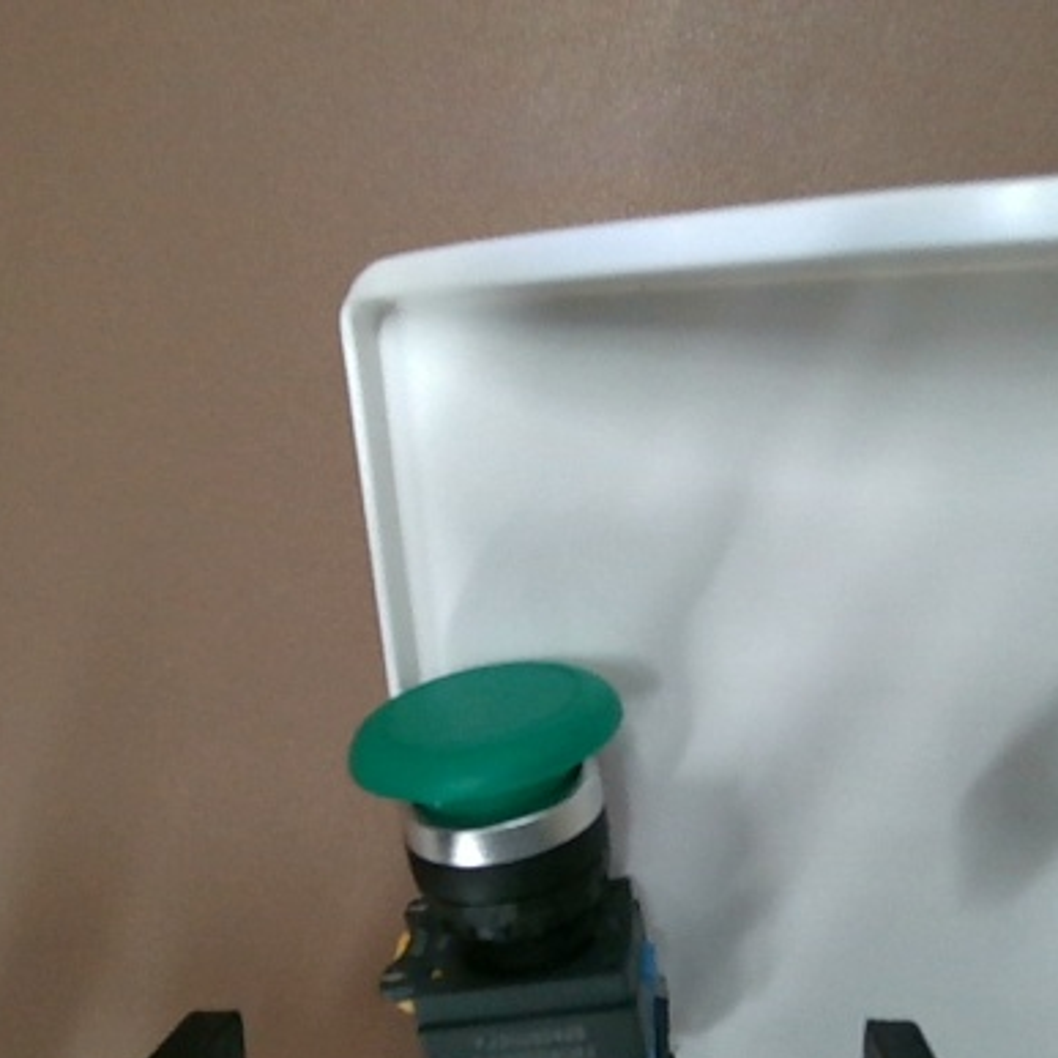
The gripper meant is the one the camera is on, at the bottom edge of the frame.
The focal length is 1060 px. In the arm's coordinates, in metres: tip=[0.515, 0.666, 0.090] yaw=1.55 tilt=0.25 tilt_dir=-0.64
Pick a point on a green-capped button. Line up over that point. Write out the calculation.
Green-capped button: at (482, 744)
Where the gripper would land: (574, 1006)
Offset right in the image ~ -0.014 m
Offset up in the image ~ 0.044 m
Image right, in the arm's axes = (cos(yaw), sin(yaw)) = (cos(1.55), sin(1.55)) = (0.021, 1.000)
Image up, in the arm's axes = (-sin(yaw), cos(yaw)) = (-1.000, 0.021)
Move = offset right * image right + offset up * image up = -0.014 * (0.021, 1.000) + 0.044 * (-1.000, 0.021) = (-0.044, -0.013) m
New position = tip + move = (0.515, 0.666) + (-0.044, -0.013) = (0.471, 0.653) m
Distance to move = sqrt((-0.044)**2 + (-0.013)**2) = 0.046 m
Lined up to begin with (within 0.02 m)? 0.046 >= 0.02, so no
